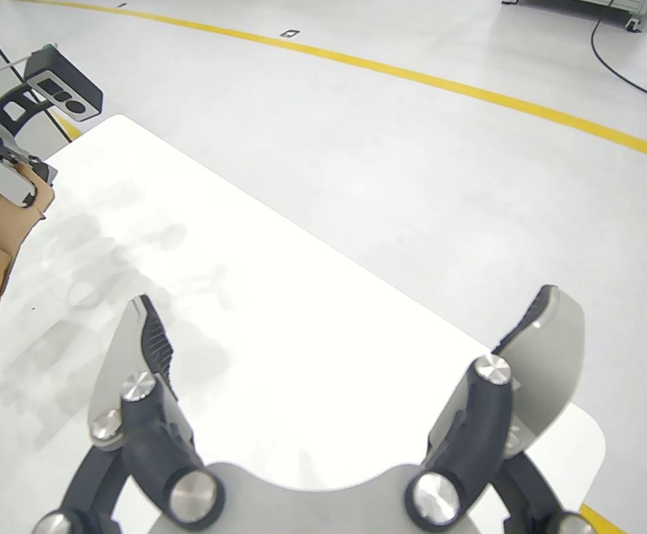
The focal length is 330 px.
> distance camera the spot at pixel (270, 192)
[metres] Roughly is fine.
1.40 metres.
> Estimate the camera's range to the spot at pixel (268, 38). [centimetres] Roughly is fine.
222 centimetres.
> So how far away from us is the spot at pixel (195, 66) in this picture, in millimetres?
2106 millimetres.
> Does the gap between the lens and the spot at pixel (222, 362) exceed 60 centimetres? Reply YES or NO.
NO.
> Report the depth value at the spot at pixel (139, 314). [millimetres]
103 millimetres.
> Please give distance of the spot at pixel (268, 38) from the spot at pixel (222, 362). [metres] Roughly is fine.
2.53 metres.
